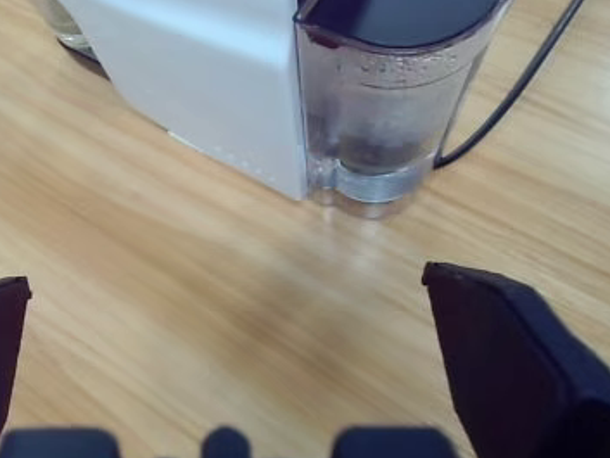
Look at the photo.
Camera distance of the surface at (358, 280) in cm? 35.9cm.
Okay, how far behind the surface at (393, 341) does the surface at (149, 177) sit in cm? 5.8cm.
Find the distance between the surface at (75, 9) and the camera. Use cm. 32.7cm.
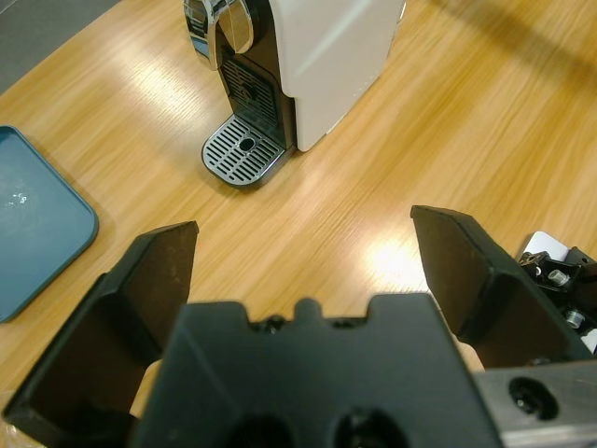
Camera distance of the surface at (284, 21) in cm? 18.2cm.
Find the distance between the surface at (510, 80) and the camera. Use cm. 38.6cm.
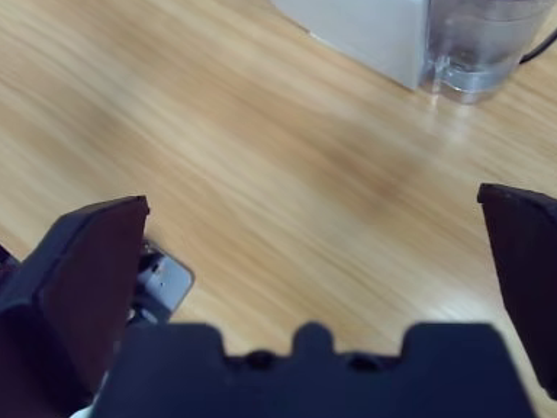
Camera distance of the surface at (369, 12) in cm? 32.4cm.
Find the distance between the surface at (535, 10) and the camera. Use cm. 24.8cm.
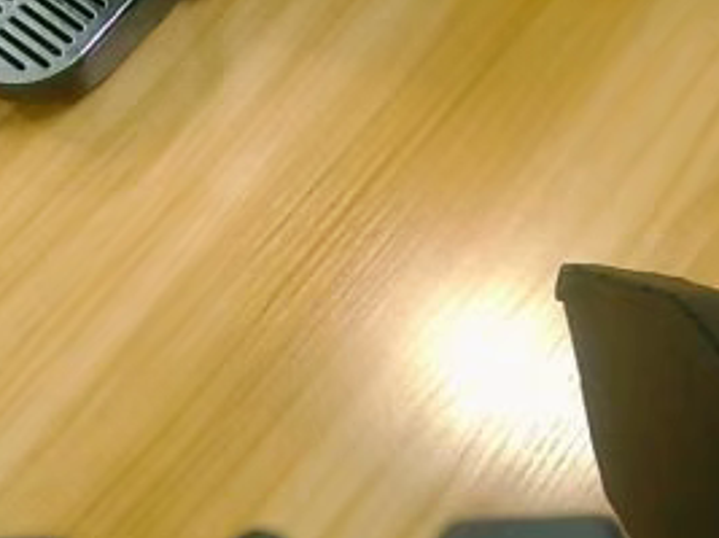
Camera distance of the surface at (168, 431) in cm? 26.4cm.
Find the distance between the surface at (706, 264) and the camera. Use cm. 31.4cm.
